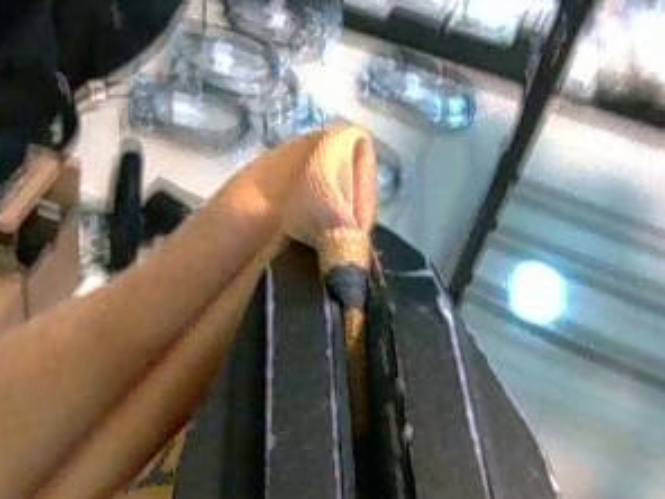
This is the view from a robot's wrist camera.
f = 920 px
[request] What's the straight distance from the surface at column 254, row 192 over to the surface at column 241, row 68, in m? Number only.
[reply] 1.326
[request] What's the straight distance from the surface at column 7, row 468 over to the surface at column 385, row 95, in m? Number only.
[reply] 1.339
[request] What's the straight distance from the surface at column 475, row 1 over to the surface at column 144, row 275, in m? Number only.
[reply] 1.565
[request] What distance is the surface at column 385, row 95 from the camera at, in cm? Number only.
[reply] 142.2
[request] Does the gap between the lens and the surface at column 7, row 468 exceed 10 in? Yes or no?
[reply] no
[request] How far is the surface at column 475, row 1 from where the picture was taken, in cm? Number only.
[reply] 158.8
